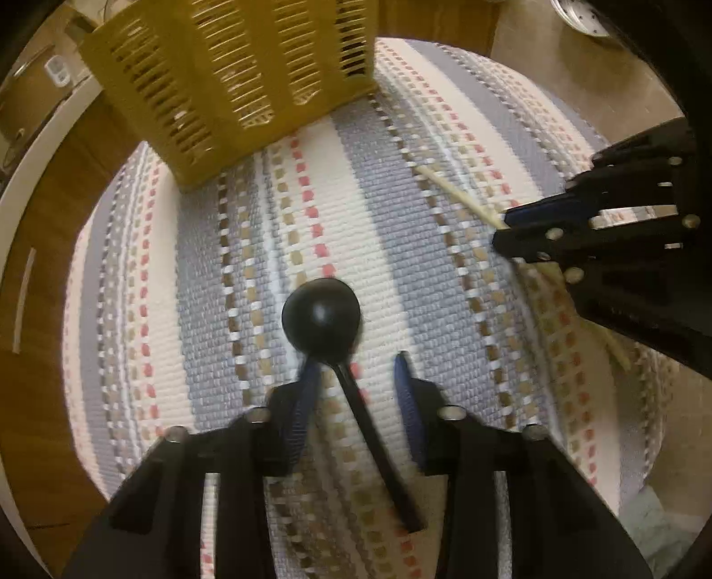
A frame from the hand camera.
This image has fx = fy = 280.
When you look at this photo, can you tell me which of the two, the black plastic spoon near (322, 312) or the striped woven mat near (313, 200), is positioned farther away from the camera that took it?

striped woven mat

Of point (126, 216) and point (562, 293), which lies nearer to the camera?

point (562, 293)

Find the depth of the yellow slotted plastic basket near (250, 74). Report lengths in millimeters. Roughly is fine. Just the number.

121

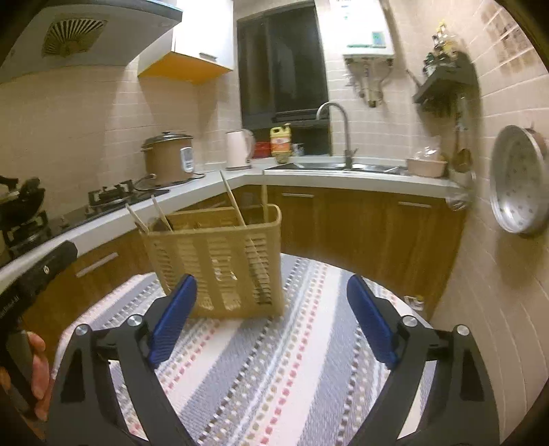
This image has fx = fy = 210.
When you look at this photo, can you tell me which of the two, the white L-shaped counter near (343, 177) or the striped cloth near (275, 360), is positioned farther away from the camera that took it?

white L-shaped counter

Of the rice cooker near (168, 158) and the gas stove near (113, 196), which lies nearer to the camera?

gas stove

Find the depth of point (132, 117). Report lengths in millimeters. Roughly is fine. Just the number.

898

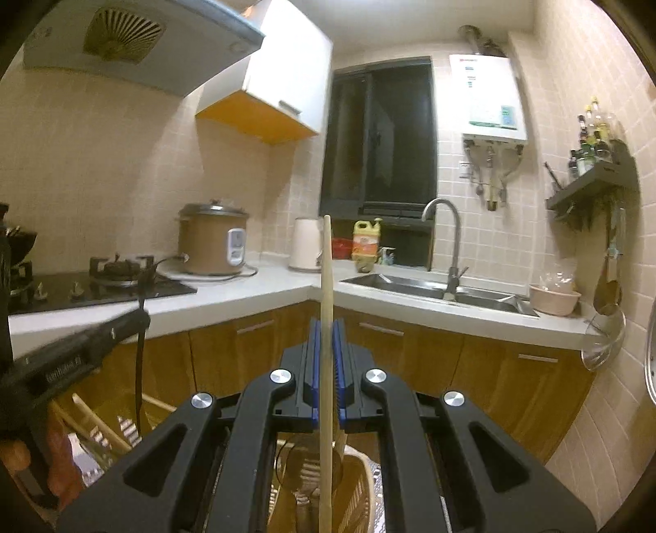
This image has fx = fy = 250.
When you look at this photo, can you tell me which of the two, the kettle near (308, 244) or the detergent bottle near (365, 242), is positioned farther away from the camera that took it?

detergent bottle

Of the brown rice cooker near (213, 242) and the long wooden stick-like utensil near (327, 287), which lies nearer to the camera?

long wooden stick-like utensil

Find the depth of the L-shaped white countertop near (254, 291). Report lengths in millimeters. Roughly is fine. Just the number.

675

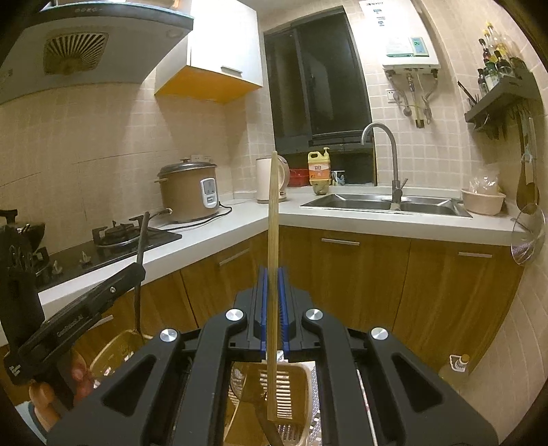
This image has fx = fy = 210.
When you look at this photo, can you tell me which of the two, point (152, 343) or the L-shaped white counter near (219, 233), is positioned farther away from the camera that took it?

L-shaped white counter near (219, 233)

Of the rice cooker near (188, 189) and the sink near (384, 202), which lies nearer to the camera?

rice cooker

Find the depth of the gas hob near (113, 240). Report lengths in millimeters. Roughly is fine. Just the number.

567

